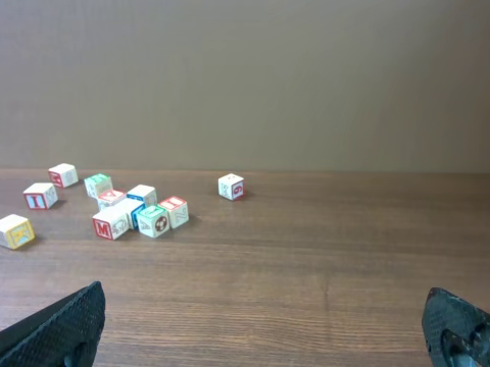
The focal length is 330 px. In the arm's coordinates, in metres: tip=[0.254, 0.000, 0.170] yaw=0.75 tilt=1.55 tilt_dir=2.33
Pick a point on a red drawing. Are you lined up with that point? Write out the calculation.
Red drawing: at (102, 227)
Where the gripper would land if it went straight down: below the picture
Error right in the picture ≈ -0.212 m
Error up in the picture ≈ 0.289 m
Picture right, in the arm's axes = (cos(yaw), sin(yaw)) = (cos(0.75), sin(0.75)) = (0.732, 0.682)
Picture up, in the arm's axes = (-sin(yaw), cos(yaw)) = (-0.682, 0.732)
Move = error right · picture right + error up · picture up = -0.212 · (0.732, 0.682) + 0.289 · (-0.682, 0.732) = (-0.352, 0.067) m
New position = tip + move = (0.254, 0.000) + (-0.352, 0.067) = (-0.098, 0.067) m
Length of the move = √((-0.352)² + 0.067²) = 0.358 m
Lined up (within 0.02 m)? 0.358 ≥ 0.02, so no
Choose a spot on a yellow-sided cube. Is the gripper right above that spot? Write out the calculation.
Yellow-sided cube: at (12, 230)
Where the gripper would land if it went straight down: below the picture
Error right in the picture ≈ -0.313 m
Error up in the picture ≈ 0.267 m
Picture right, in the arm's axes = (cos(yaw), sin(yaw)) = (cos(0.75), sin(0.75)) = (0.732, 0.682)
Picture up, in the arm's axes = (-sin(yaw), cos(yaw)) = (-0.682, 0.732)
Move = error right · picture right + error up · picture up = -0.313 · (0.732, 0.682) + 0.267 · (-0.682, 0.732) = (-0.411, -0.018) m
New position = tip + move = (0.254, 0.000) + (-0.411, -0.018) = (-0.157, -0.018) m
Length of the move = √((-0.411)² + (-0.018)²) = 0.411 m
Lined up (within 0.02 m)? 0.411 ≥ 0.02, so no
